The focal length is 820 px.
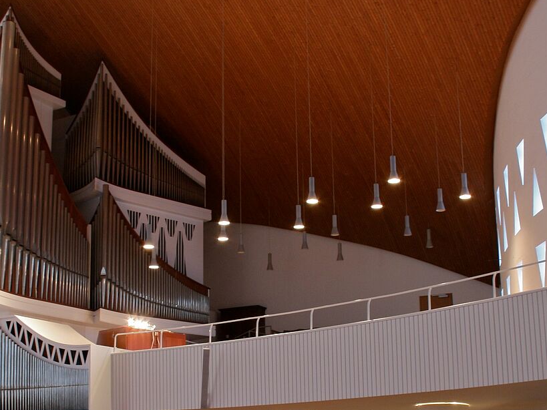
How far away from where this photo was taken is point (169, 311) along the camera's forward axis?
18256mm

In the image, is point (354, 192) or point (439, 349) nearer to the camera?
point (439, 349)

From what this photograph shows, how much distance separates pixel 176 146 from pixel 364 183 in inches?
193

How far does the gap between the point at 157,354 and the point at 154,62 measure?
7386mm

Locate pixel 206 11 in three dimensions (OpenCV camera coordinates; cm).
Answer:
(-134, -389, 1648)

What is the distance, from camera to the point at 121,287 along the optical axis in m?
17.3

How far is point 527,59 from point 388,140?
14.5ft

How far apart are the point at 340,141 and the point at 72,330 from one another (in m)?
7.13

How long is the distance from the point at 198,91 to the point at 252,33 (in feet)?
8.92

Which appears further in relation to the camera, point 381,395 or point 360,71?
point 360,71

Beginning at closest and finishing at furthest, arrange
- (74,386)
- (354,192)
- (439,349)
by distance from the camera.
(439,349) → (74,386) → (354,192)

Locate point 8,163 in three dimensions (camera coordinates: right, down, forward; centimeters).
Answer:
(-505, -80, 1570)

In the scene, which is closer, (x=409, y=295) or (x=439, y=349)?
(x=439, y=349)

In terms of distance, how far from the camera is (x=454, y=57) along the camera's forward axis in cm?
1529

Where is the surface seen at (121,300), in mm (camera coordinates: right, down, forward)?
(-3164, 2001, 17158)

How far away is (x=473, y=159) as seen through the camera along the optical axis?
698 inches

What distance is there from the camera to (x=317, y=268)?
22.3m

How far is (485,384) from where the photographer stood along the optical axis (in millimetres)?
10073

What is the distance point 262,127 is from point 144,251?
12.9ft

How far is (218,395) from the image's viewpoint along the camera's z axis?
13120 millimetres

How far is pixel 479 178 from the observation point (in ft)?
59.6

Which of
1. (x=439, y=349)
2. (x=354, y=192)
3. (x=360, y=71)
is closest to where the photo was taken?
(x=439, y=349)

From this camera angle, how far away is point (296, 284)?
2243 centimetres
